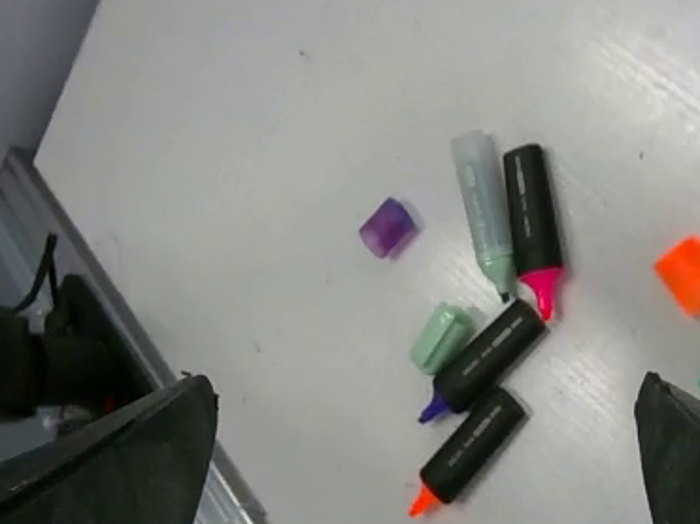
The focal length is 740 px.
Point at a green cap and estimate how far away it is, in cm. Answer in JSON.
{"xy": [448, 327], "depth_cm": 43.3}
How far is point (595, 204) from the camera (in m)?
0.40
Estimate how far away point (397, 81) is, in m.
0.48
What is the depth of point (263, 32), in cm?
56.4
